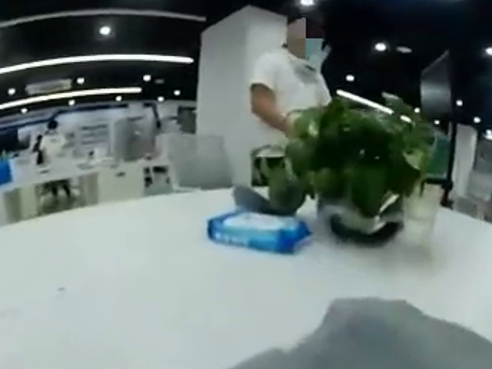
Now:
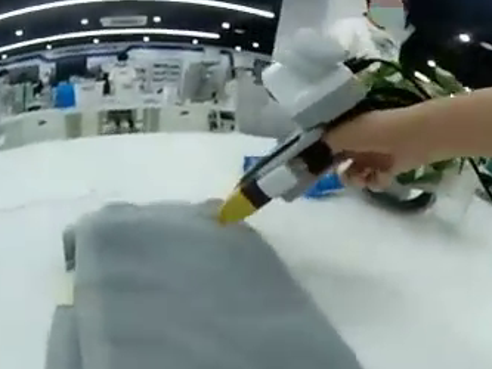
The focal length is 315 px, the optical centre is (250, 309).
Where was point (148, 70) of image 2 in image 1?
[77, 133]
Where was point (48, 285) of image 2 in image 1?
out of view
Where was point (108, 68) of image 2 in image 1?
[38, 137]
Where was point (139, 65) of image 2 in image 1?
[68, 130]
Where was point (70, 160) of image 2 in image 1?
[22, 249]
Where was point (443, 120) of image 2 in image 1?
moved
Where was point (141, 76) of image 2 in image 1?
[71, 141]
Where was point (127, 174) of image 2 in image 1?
[90, 262]
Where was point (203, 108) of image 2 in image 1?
[137, 166]
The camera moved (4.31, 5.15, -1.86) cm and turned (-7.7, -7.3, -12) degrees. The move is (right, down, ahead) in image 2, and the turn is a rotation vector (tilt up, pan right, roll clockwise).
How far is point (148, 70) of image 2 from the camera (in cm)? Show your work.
In image 1: (77, 133)
Lens distortion: too large to triangulate
Depth: about 405.3 cm
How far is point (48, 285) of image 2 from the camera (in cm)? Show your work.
In image 1: out of view, so can't triangulate
Depth: about 22.4 cm
